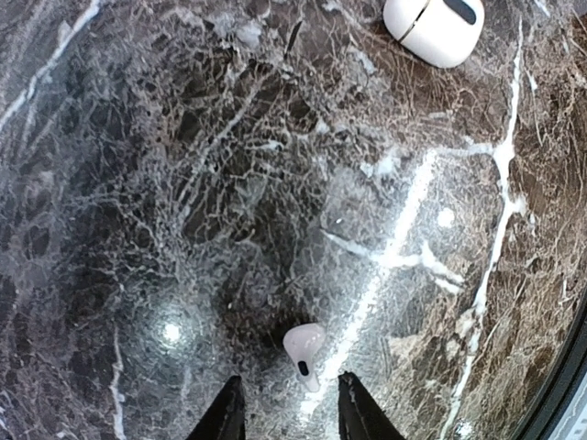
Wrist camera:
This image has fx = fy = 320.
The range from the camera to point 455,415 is 13cm.
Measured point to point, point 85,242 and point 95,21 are 10cm apart.
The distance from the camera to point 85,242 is 11cm.
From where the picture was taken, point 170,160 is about 12cm away.
